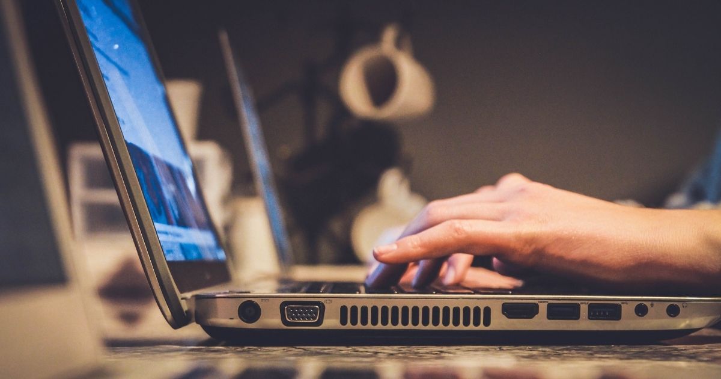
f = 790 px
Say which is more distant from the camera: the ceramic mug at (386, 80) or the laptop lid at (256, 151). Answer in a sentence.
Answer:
Ranking the ceramic mug at (386, 80) and the laptop lid at (256, 151) by depth, the farther comes out as the ceramic mug.
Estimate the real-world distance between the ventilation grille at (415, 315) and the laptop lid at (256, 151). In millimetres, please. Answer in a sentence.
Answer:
The estimated distance from the laptop lid at (256, 151) to the ventilation grille at (415, 315) is 432 mm.
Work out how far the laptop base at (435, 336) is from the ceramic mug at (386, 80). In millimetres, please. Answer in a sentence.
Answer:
Going straight from the laptop base at (435, 336) to the ceramic mug at (386, 80) covers 667 mm.
